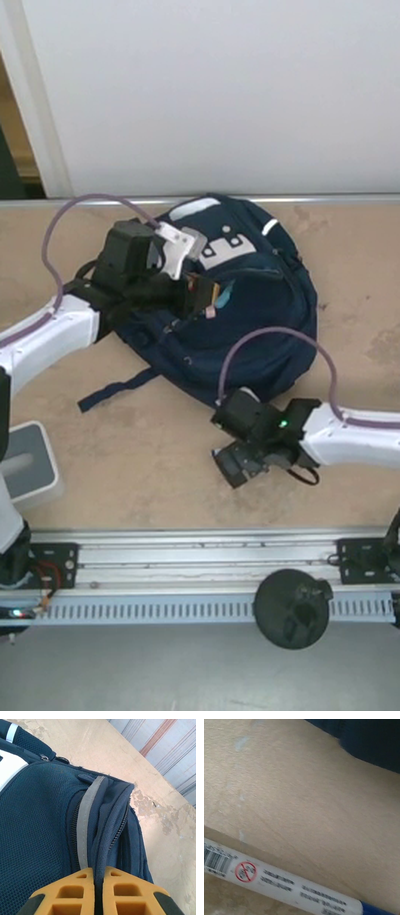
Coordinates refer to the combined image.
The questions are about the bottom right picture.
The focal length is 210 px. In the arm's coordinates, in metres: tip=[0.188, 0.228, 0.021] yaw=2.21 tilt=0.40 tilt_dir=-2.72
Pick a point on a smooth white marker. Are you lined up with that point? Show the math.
Smooth white marker: at (259, 874)
Spot straight below the gripper: (295, 910)
Gap right in the image ≈ -0.016 m
Gap up in the image ≈ 0.018 m
Image right, in the arm's axes = (cos(yaw), sin(yaw)) = (cos(2.21), sin(2.21)) = (-0.597, 0.803)
Image up, in the arm's axes = (-sin(yaw), cos(yaw)) = (-0.803, -0.597)
Move = gap right × image right + gap up × image up = -0.016 × (-0.597, 0.803) + 0.018 × (-0.803, -0.597) = (-0.005, -0.024) m
Target = tip + move = (0.188, 0.228) + (-0.005, -0.024) = (0.183, 0.204) m
Distance to move = √((-0.005)² + (-0.024)²) = 0.025 m
Lined up (within 0.02 m)? 0.025 ≥ 0.02, so no
